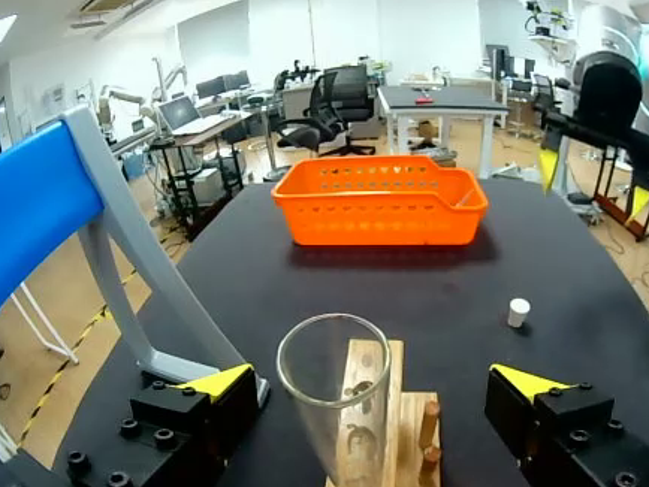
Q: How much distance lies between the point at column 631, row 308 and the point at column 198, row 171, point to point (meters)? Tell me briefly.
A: Roughly 2.868 metres in a straight line.
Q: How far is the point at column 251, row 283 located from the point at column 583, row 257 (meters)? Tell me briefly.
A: I get 0.479 metres.
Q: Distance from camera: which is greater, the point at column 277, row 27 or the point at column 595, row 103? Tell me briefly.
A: I'd go with the point at column 277, row 27.
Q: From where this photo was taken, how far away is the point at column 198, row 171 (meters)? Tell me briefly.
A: Its depth is about 2.588 metres.
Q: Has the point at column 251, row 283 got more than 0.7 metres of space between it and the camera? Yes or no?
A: No
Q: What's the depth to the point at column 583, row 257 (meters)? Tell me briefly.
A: That's 0.350 metres.
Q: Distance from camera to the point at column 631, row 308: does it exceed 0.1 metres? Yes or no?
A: Yes
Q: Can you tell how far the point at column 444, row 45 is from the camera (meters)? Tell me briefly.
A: About 3.977 metres.
